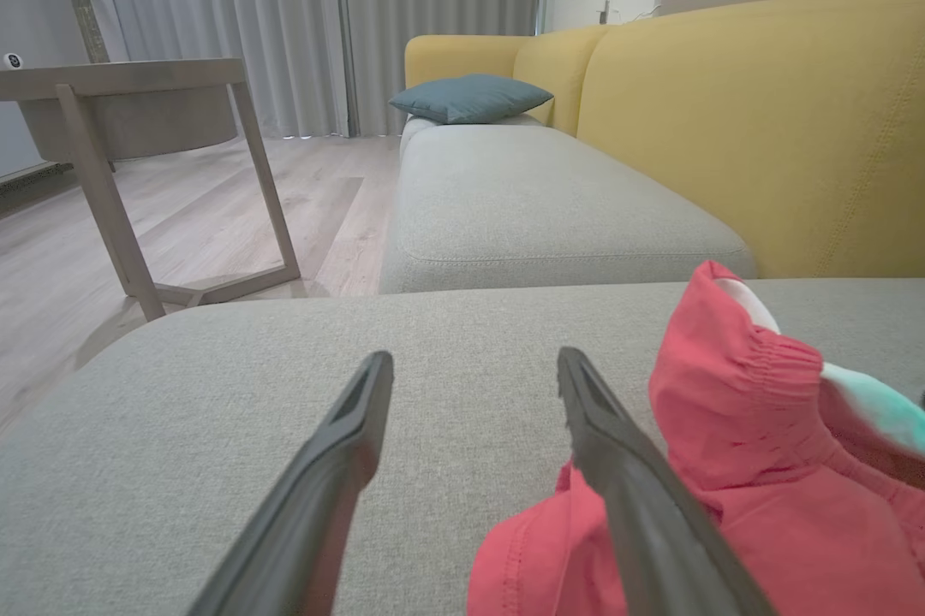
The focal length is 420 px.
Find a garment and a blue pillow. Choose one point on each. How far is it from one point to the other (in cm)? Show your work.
Garment: pixel (730, 428), depth ≈ 15.2 cm
Blue pillow: pixel (469, 96), depth ≈ 152.4 cm
Offset in the image plane ≈ 89.1 cm
Depth offset = 152.4 − 15.2 = 137.2 cm
Straight-line distance = √(offset in the image plane² + depth offset²) = √(89.1² + 137.2²) = 163.6 cm
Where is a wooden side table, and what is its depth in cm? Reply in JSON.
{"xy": [112, 112], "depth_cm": 68.8}
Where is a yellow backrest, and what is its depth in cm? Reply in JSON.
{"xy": [781, 127], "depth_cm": 61.3}
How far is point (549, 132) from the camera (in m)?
1.341
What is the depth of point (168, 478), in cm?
22.2
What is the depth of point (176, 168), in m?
2.439
